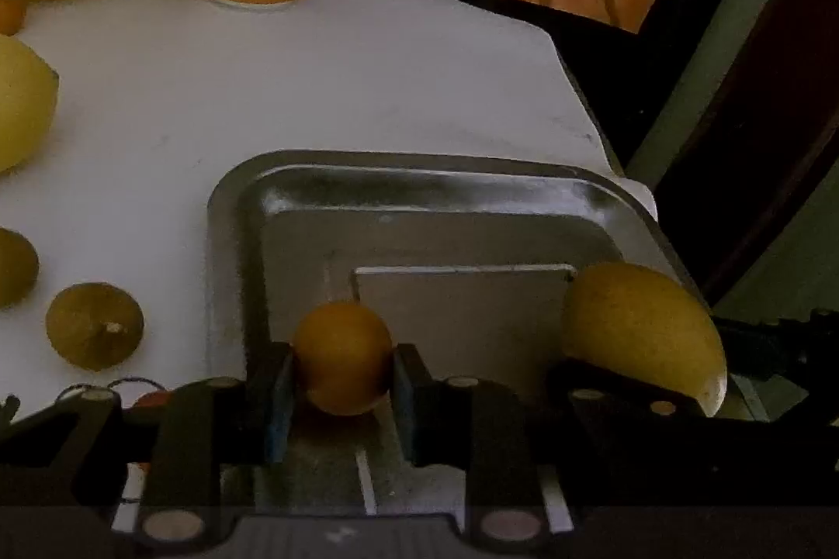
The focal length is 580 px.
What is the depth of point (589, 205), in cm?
26.1
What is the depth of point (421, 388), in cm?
10.7
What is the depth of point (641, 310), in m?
0.153
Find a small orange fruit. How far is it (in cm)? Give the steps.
Location: (343, 344)
Edge pixels: (342, 301), (342, 415)
Span in the image = 415 − 301 = 114 px
Physical span ≈ 3.0 cm
Distance from the camera = focal length × physical span / span in the image = 580 × 3.0 / 114 = 15.3 cm
